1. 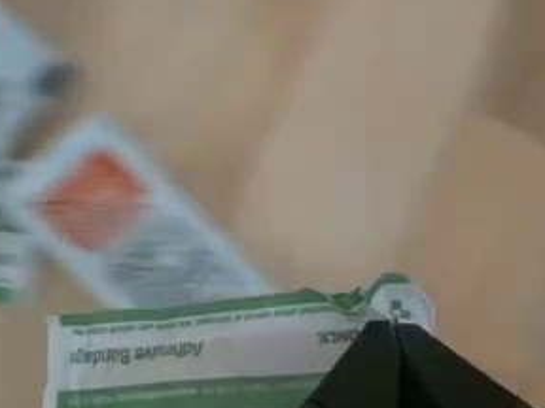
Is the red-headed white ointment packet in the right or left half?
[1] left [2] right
1
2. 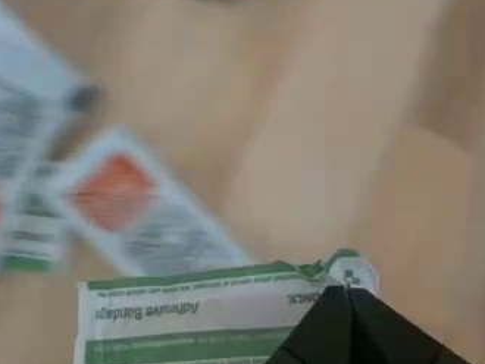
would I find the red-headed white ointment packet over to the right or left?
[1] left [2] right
1
